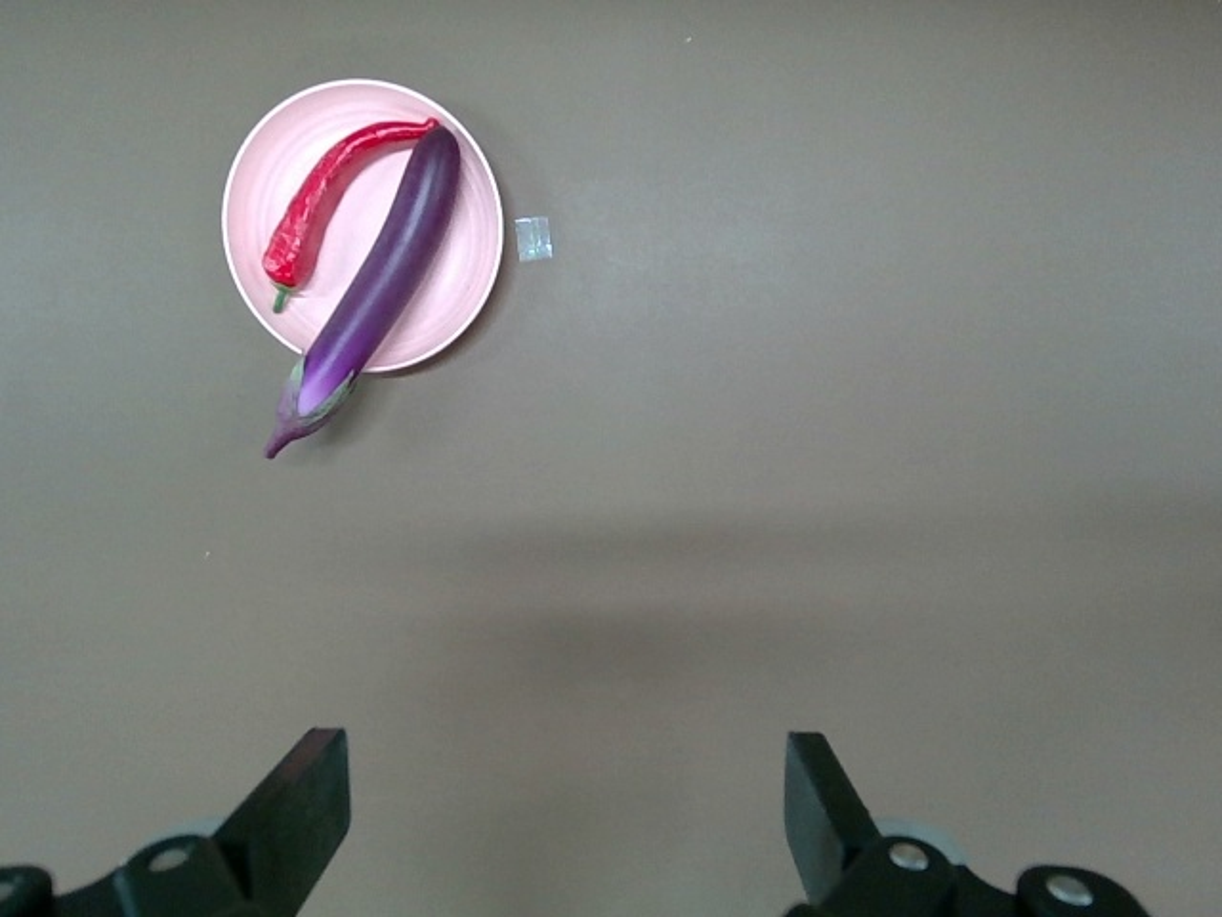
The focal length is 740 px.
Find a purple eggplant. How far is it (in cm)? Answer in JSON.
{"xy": [319, 383], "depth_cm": 49.1}
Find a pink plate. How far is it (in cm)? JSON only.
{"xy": [308, 123], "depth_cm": 51.6}
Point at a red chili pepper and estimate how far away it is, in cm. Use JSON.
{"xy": [291, 256], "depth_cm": 51.5}
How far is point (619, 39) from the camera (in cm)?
51.7
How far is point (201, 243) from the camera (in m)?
0.544
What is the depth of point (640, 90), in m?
0.521
